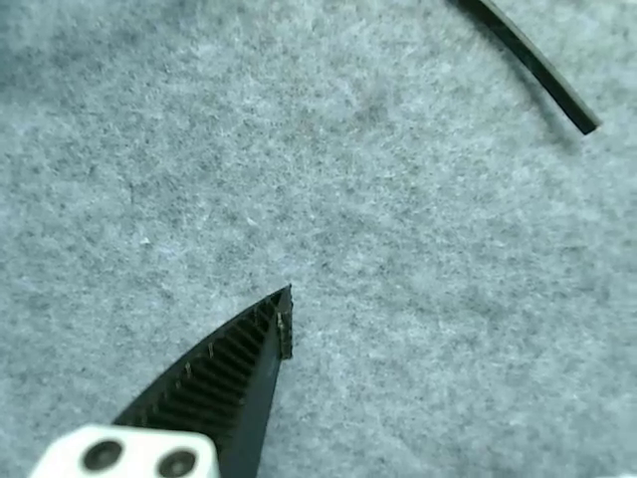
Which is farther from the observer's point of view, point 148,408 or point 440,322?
point 440,322

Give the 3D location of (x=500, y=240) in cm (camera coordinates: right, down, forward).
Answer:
(4.9, 0.0, 12.2)

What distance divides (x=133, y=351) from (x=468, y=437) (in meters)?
0.099

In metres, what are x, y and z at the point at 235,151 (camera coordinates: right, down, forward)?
(-0.023, -0.024, 0.122)

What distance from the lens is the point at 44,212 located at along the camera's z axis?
0.126m

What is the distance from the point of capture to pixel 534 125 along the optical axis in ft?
0.389

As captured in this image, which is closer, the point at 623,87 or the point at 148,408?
the point at 148,408

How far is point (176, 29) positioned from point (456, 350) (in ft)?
0.379

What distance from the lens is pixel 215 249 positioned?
0.125 m

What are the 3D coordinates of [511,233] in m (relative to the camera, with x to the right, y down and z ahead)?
(0.052, -0.002, 0.122)

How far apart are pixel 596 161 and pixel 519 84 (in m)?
0.029

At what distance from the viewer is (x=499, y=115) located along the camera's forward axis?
0.119 metres

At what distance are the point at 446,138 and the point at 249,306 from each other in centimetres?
7.0

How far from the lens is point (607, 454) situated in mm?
129

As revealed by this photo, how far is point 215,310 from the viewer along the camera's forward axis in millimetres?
126

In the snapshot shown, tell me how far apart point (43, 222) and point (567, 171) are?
0.144 meters

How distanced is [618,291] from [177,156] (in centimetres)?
12.6

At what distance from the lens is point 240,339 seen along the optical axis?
107 mm

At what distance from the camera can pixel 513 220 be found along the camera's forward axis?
0.121 m

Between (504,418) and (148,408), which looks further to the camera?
(504,418)

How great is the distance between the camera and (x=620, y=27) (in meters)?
0.116
